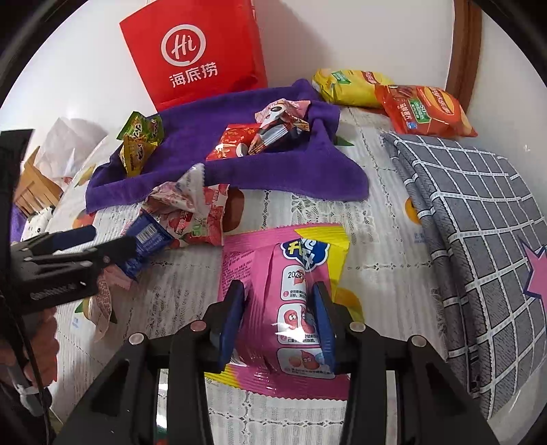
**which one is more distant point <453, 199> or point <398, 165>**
point <398, 165>

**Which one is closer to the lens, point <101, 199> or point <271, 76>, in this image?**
point <101, 199>

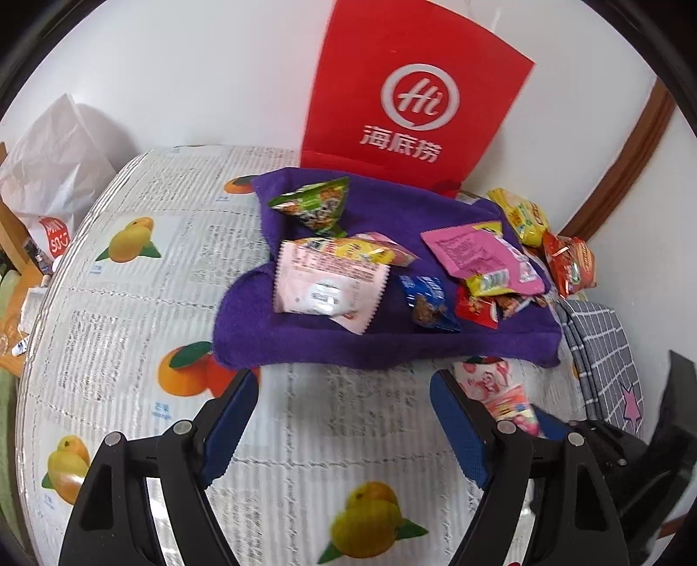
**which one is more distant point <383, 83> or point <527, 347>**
point <527, 347>

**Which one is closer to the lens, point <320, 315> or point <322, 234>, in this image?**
point <320, 315>

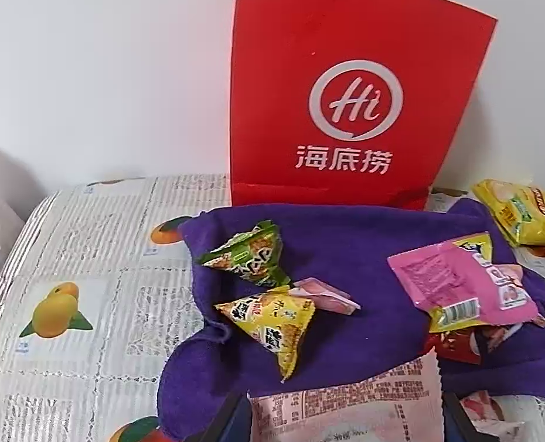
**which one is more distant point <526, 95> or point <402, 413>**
point <526, 95>

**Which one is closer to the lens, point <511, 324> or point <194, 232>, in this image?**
point <511, 324>

